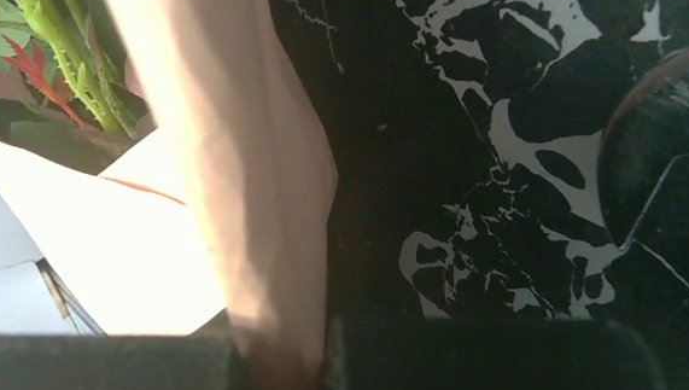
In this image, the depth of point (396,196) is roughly 5.3 inches.
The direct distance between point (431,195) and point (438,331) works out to 3.6 inches.
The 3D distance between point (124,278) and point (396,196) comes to 4.0 inches.
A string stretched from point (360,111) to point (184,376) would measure 4.1 inches.
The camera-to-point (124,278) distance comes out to 6.9 inches.
